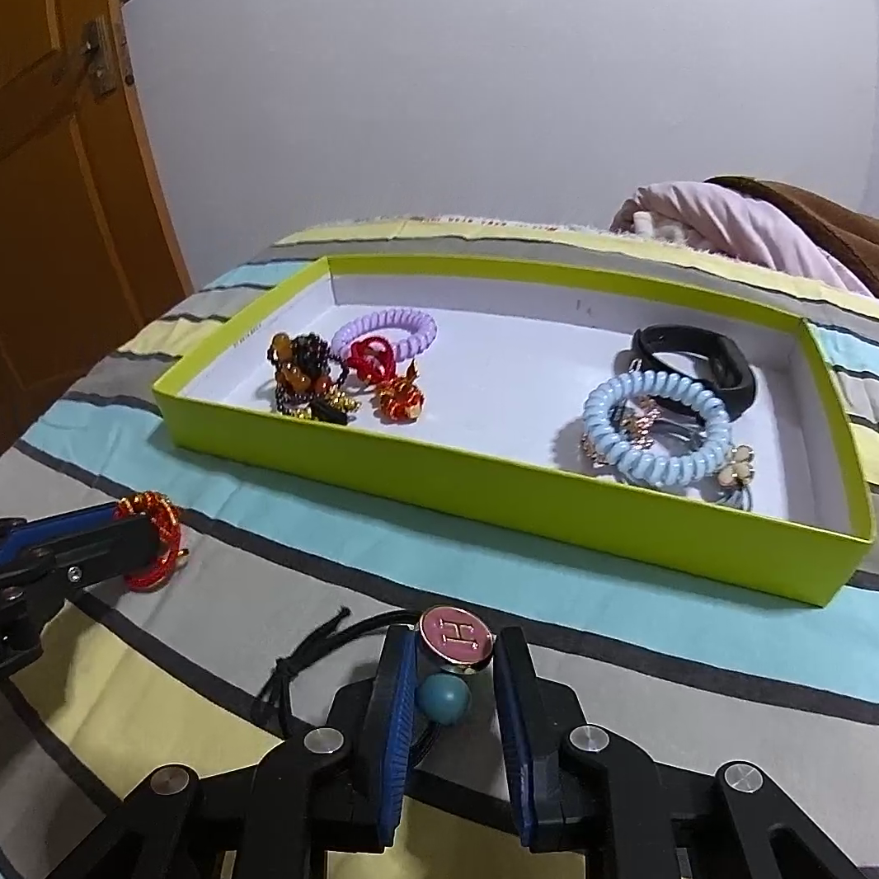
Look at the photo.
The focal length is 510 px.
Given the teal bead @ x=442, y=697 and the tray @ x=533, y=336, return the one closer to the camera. Depth-wise, of the teal bead @ x=442, y=697 and the tray @ x=533, y=336, the nearer is the teal bead.
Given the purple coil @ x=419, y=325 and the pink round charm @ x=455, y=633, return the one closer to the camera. Depth-wise, of the purple coil @ x=419, y=325 and the pink round charm @ x=455, y=633, the nearer is the pink round charm.
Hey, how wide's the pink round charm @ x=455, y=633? In reality, the pink round charm @ x=455, y=633 is 0.020 m wide.
